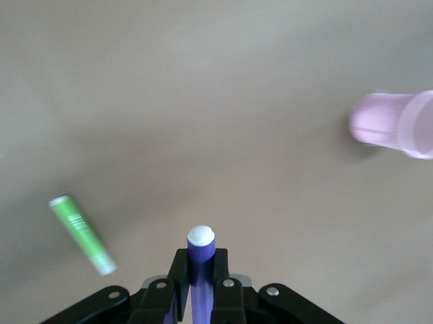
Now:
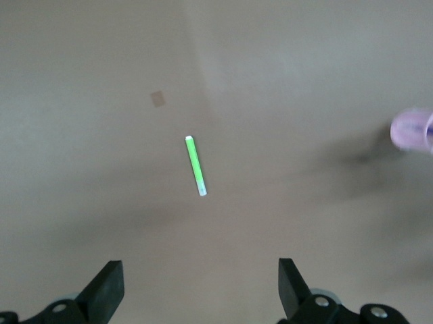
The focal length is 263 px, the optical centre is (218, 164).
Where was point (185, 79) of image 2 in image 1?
[24, 110]
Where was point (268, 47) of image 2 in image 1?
[153, 32]
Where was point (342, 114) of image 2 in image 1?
[286, 114]
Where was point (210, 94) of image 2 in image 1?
[76, 125]
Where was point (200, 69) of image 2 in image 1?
[46, 89]
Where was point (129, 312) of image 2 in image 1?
out of view
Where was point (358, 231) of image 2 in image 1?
[330, 255]
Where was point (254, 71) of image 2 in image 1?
[139, 75]
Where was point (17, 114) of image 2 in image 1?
out of view
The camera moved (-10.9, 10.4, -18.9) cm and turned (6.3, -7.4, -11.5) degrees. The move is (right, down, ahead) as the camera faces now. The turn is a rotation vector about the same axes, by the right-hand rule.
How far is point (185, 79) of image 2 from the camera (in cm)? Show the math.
Match in image 1: (24, 110)
Lens distortion: small
Corrected for the turn = (24, 110) rotated by (-6.3, 7.4, 11.5) degrees = (86, 112)
Parallax in x = 86 - 185 = -99 px
Pixels from centre = 86 - 218 = -132 px
Depth = (focal length · move right - pixels from centre · move ahead) / parallax = (263 · (-10.9) - (-132) · (-18.9)) / (-99) = (-2866.7 - 2494.8) / (-99) = -5361.5 / (-99) = 54.2 cm
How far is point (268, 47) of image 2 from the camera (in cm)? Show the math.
Match in image 1: (153, 32)
Lens distortion: small
Corrected for the turn = (153, 32) rotated by (-6.3, 7.4, 11.5) degrees = (213, 62)
Parallax in x = 213 - 268 = -55 px
Pixels from centre = 213 - 218 = -5 px
Depth = (focal length · move right - pixels from centre · move ahead) / parallax = (263 · (-10.9) - (-5) · (-18.9)) / (-55) = (-2866.7 - 94.5) / (-55) = -2961.2 / (-55) = 53.8 cm
